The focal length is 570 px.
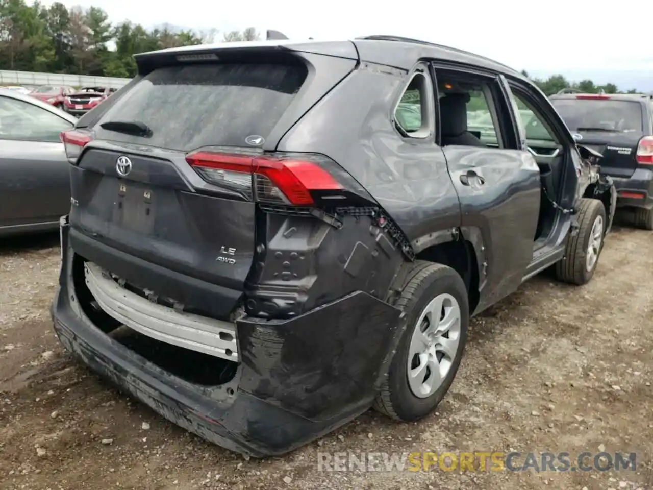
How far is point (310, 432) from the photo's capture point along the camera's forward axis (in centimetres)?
234

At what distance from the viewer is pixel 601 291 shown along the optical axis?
16.7 feet

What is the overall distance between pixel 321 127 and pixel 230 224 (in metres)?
0.52

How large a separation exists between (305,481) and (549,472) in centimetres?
111

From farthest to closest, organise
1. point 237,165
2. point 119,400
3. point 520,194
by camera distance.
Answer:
point 520,194, point 119,400, point 237,165

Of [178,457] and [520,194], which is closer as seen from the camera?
[178,457]

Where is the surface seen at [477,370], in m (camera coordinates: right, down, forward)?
(0.92, 0.77, 3.50)

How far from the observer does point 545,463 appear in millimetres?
2664

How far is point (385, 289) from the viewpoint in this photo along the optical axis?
248 cm

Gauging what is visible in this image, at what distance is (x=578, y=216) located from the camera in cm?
482

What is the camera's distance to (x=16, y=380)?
10.3ft

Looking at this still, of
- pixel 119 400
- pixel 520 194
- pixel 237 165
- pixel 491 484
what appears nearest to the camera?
pixel 237 165

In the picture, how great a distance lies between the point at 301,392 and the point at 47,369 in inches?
70.6

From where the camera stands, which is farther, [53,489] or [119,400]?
[119,400]

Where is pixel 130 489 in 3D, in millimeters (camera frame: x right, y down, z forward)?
(-806, 1003, 2352)

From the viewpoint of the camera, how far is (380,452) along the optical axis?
2.67 m

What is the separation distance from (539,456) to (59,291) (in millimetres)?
2571

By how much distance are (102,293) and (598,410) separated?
2.69 metres

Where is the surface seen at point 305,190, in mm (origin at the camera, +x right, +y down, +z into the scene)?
(-77, -198, 2088)

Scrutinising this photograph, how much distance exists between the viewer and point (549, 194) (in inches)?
190

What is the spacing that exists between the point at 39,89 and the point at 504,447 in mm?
33395

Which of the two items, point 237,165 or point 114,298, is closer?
point 237,165

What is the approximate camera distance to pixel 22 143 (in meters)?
5.16
